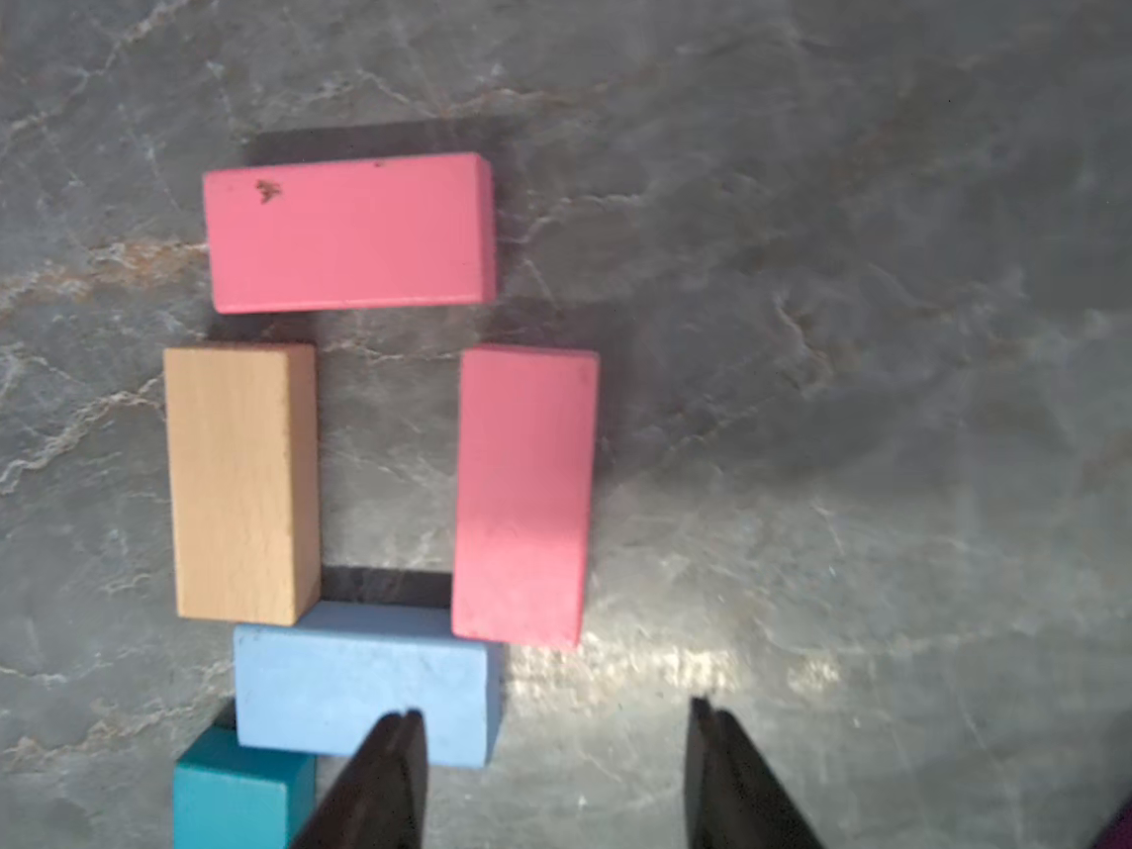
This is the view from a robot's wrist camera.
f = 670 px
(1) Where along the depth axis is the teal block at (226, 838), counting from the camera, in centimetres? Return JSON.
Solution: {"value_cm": 16.2}
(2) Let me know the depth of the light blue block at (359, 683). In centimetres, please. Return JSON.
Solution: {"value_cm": 15.3}
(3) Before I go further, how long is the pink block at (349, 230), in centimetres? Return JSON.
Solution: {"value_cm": 6.2}
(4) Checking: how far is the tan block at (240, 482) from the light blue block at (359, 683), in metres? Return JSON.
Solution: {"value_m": 0.051}
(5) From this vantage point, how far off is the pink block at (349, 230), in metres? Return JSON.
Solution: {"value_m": 0.141}
